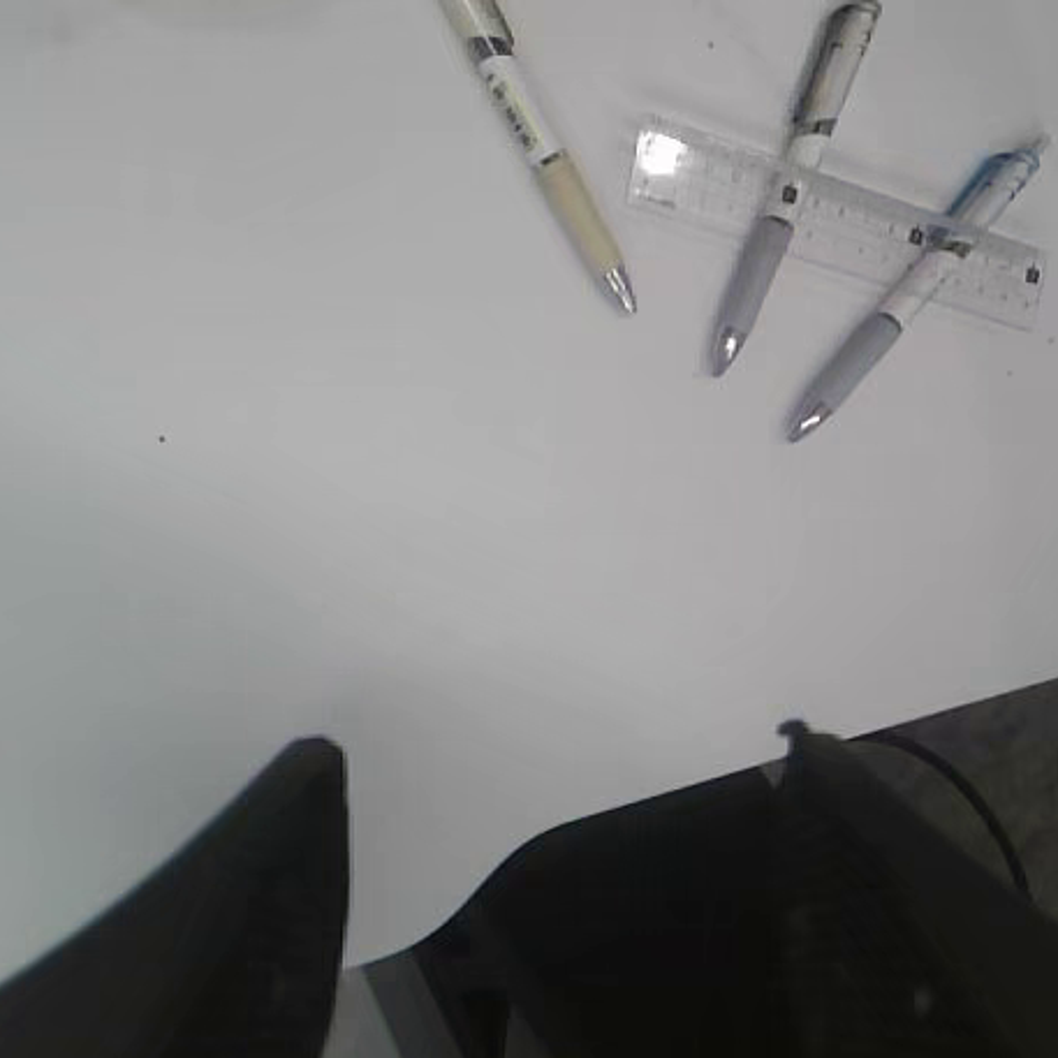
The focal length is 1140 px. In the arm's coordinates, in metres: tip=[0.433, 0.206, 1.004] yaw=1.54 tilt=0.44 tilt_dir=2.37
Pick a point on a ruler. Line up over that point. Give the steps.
Ruler: pixel (700, 179)
Going straight down, the gripper lands at: (317, 585)
Offset right in the image ≈ 0.124 m
Offset up in the image ≈ 0.132 m
Image right, in the arm's axes = (cos(yaw), sin(yaw)) = (cos(1.54), sin(1.54)) = (0.031, 1.000)
Image up, in the arm's axes = (-sin(yaw), cos(yaw)) = (-1.000, 0.031)
Move = offset right * image right + offset up * image up = 0.124 * (0.031, 1.000) + 0.132 * (-1.000, 0.031) = (-0.128, 0.128) m
Goal = tip + move = (0.433, 0.206) + (-0.128, 0.128) = (0.305, 0.334) m
Length of the move = sqrt((-0.128)^2 + 0.128^2) = 0.181 m
Lined up to begin with (within 0.02 m)? 0.181 >= 0.02, so no
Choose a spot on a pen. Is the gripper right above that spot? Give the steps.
Pen: pixel (1003, 174)
Going straight down, the gripper lands at: (317, 585)
Offset right in the image ≈ 0.238 m
Offset up in the image ≈ 0.142 m
Image right, in the arm's axes = (cos(yaw), sin(yaw)) = (cos(1.54), sin(1.54)) = (0.031, 1.000)
Image up, in the arm's axes = (-sin(yaw), cos(yaw)) = (-1.000, 0.031)
Move = offset right * image right + offset up * image up = 0.238 * (0.031, 1.000) + 0.142 * (-1.000, 0.031) = (-0.135, 0.242) m
Goal = tip + move = (0.433, 0.206) + (-0.135, 0.242) = (0.298, 0.448) m
Length of the move = sqrt((-0.135)^2 + 0.242^2) = 0.277 m
Lined up (within 0.02 m)? 0.277 >= 0.02, so no
